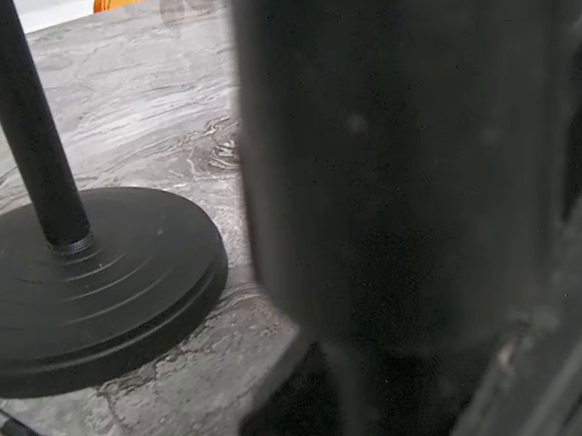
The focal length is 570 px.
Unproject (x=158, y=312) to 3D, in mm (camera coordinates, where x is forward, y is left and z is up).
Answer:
(230, 46, -34)

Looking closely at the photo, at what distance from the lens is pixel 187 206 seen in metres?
0.288

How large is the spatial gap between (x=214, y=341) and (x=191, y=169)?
0.463 ft

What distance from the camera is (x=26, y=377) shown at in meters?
0.217

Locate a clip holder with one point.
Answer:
[410, 43]

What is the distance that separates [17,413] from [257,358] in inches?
3.11

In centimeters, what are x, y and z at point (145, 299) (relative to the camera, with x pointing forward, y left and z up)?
(23.5, 5.2, -3.0)

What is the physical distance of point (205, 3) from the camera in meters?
0.652

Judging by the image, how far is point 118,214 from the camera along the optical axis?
0.916 ft

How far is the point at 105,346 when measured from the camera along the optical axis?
22.1cm

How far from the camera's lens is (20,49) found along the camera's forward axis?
0.715ft

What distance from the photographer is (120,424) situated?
20.5 centimetres

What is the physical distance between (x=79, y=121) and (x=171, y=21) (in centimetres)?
21.7

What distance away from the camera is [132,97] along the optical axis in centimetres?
44.8
